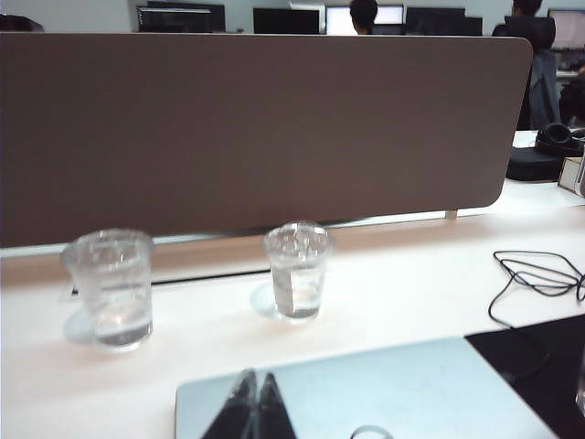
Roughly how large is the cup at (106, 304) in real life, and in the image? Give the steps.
True size ≈ 14.0 cm
Endpoints: (106, 348), (107, 229)
Size in the image = √((107 − 106)² + (348 − 229)²) = 119 px
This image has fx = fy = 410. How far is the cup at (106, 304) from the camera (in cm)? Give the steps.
Distance from the camera = focal length × true size ÷ size in the image = 410 × 14.0 ÷ 119 = 48.2 cm
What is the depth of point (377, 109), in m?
0.725
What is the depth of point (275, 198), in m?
0.752
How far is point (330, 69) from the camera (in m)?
0.680
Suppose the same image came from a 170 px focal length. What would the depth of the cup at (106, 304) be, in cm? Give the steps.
Distance from the camera = focal length × true size ÷ size in the image = 170 × 14.0 ÷ 119 = 20.0 cm
